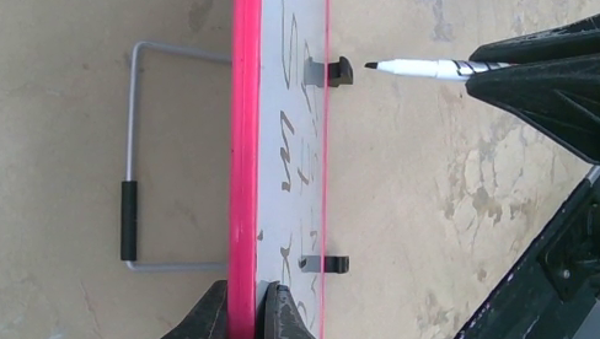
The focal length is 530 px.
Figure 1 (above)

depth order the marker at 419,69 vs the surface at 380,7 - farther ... the surface at 380,7
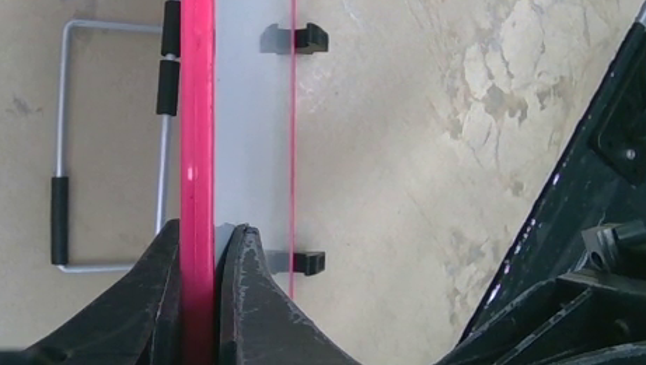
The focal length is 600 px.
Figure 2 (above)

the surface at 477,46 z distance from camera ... 49.8 cm
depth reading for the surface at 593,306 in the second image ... 19.6 cm
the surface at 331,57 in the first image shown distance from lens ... 44.6 cm
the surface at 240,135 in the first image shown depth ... 11.8 cm
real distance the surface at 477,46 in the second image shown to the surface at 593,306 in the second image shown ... 33.8 cm
